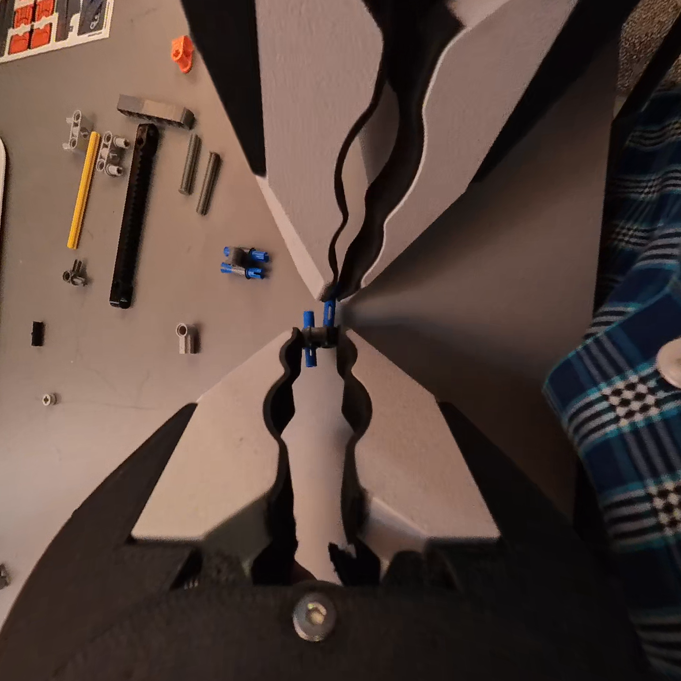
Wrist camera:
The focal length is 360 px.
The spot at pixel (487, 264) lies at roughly 6 in from the camera.
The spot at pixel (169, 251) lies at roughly 8 in from the camera.
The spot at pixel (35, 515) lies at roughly 8 in from the camera.
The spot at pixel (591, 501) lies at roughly 5 in from the camera.
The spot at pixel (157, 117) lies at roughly 8 in from the camera.
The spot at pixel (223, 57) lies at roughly 3 in from the camera.
